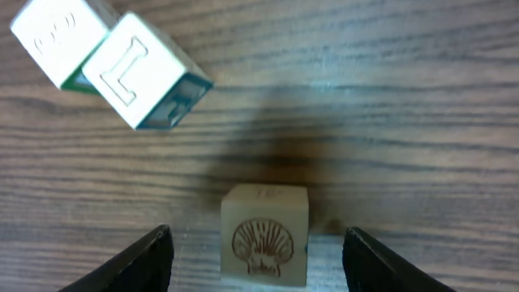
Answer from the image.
I'm trying to aim at the block at (265, 231) — tell me the sideways and up/down shift. right by 3 mm, then up by 10 mm
